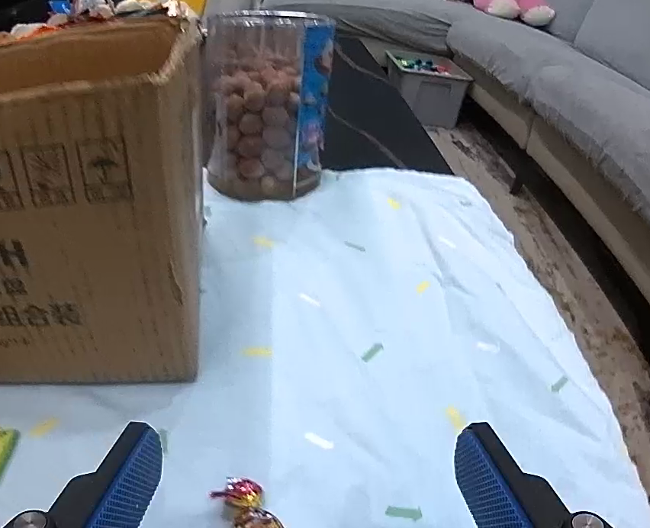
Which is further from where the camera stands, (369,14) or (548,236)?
(369,14)

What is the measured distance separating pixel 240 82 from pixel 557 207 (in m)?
1.174

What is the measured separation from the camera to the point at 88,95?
5.00 inches

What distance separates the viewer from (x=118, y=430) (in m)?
0.195

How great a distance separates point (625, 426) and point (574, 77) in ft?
2.558

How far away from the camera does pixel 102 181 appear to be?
146 millimetres

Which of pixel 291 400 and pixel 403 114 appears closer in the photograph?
pixel 291 400

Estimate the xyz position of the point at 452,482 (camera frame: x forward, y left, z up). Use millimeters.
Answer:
(189, -58, -97)

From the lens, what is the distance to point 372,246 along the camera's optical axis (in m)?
0.327

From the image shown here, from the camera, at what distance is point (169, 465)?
0.609 feet

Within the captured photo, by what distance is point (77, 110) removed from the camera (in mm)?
128

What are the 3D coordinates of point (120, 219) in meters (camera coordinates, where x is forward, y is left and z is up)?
(0.157, 0.073, 0.017)

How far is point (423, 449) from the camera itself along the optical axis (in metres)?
0.203

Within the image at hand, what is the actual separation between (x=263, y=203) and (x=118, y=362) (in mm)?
189

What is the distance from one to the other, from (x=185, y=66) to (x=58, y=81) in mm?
136

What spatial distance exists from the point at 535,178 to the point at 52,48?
1.332 m

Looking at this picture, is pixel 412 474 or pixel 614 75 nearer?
pixel 412 474

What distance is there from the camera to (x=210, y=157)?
36.6cm

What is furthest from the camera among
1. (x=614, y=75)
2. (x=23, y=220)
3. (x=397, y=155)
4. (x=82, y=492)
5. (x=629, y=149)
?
(x=614, y=75)

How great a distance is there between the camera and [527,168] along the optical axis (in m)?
1.310

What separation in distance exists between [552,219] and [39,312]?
1.294 meters

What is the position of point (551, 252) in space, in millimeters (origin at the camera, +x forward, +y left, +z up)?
(1080, -564, 35)

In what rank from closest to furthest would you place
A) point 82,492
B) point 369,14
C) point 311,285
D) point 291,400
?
point 82,492 → point 291,400 → point 311,285 → point 369,14
